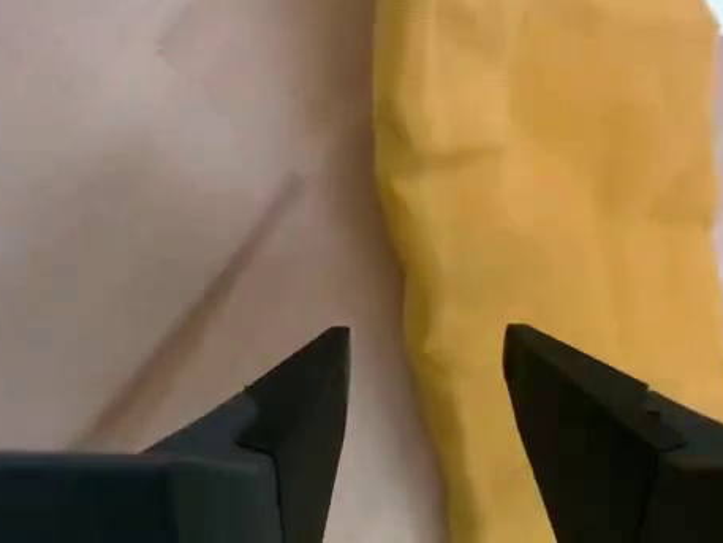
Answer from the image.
1. Say how the jaws should travel, in their own frame, to arrive at the yellow cloth at (545, 67). Reply in plain English.
Estimate: 1.3 inches to the right, 2.3 inches up and 2.2 inches forward.
